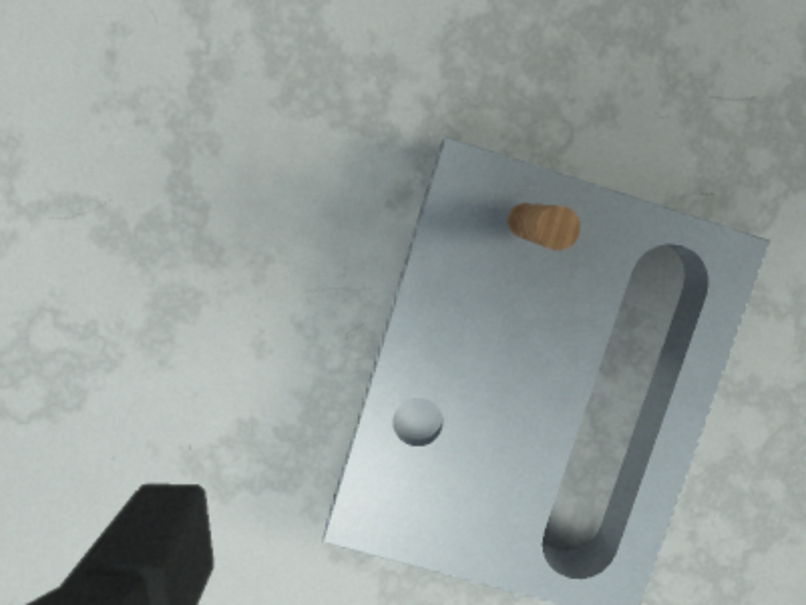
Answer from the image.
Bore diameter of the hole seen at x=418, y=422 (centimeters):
1.3
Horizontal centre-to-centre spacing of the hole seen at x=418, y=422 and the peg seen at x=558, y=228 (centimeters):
5.8
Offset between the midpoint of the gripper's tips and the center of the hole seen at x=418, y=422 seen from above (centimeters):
1.6
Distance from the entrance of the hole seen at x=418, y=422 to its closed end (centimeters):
0.6
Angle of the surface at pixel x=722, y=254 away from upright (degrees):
90
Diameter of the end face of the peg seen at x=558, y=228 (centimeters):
0.9
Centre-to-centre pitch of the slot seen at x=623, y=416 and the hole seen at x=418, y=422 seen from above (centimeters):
5.3
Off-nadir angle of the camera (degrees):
7
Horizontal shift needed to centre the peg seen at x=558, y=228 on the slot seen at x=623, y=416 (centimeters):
5.7
